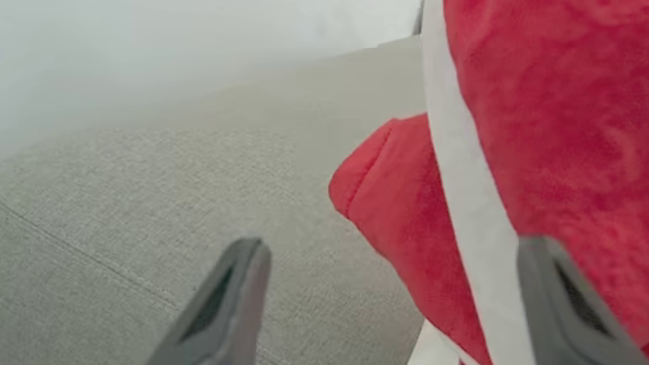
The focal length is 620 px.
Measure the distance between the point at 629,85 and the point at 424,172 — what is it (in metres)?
0.085

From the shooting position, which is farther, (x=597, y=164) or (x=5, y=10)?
(x=5, y=10)

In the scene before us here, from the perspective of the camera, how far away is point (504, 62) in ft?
0.573

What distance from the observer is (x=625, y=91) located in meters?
0.162

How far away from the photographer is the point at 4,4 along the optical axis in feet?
2.189

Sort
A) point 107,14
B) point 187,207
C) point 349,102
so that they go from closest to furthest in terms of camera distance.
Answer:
point 187,207 < point 349,102 < point 107,14

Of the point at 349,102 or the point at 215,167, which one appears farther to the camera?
the point at 349,102

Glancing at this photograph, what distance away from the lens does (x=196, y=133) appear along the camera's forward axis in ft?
1.675

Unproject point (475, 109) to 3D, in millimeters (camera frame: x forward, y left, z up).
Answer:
(183, -46, 22)

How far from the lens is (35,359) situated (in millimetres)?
403

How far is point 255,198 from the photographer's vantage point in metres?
0.446

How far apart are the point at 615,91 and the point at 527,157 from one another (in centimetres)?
3.0

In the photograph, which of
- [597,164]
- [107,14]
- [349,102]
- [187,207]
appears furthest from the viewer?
[107,14]

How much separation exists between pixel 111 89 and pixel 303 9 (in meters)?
0.451

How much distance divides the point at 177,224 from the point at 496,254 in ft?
0.914

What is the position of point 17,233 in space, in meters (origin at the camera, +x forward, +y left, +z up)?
(0.423, 0.203, -0.034)

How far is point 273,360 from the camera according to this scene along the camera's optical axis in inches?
13.97

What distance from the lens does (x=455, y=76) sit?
7.42 inches

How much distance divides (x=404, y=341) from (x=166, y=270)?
0.510 ft

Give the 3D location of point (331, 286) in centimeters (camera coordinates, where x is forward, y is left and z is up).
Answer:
(38.7, -0.5, -6.6)

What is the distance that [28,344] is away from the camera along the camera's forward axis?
40.5 cm

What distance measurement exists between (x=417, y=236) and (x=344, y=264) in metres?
0.182
